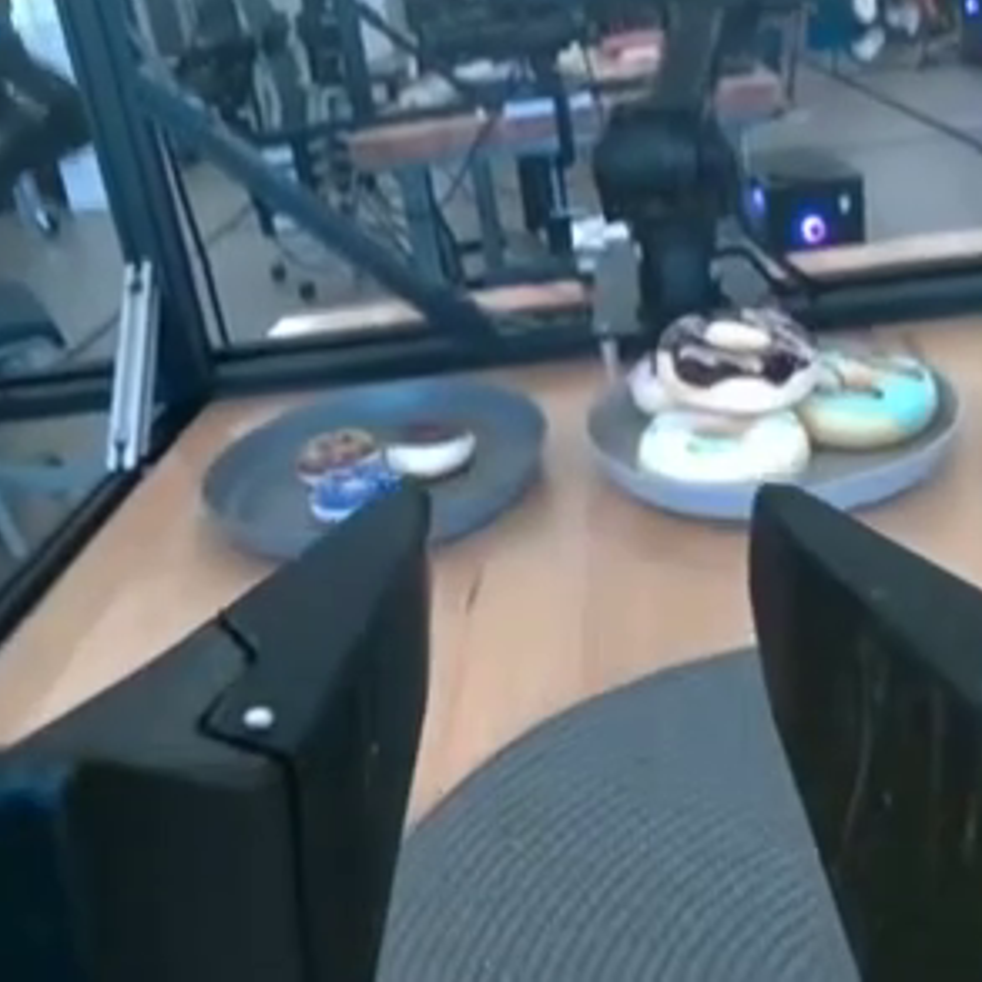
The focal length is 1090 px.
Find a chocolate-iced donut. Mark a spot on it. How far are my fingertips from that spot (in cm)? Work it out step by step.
Where the fingertips would meet: at (597, 563), depth ~ 10.9 cm
Chocolate-iced donut: at (739, 356), depth ~ 54.1 cm
Ahead = object depth - fingertip depth = 54.1 - 10.9 = 43.2 cm
Right of the fingertips ~ 11.2 cm
Down from the fingertips ~ -2.9 cm
Straight-line distance = sqrt(ahead**2 + right**2 + down**2) = sqrt(43.2**2 + 11.2**2 + (-2.9)**2) = 44.7 cm
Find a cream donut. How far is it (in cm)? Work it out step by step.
Position in the image: (692, 447)
Edges: (638, 446), (809, 451)
Apparent size = sqrt((809 - 638)**2 + (451 - 446)**2) = 171 px
Real size ~ 8.1 cm
Distance = focal length * real size / apparent size = 1090 * 8.1 / 171 = 51.6 cm
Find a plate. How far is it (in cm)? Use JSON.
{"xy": [253, 484], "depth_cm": 60.9}
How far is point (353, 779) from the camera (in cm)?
7.2
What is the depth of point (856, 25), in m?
4.363
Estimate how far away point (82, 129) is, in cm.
75.6
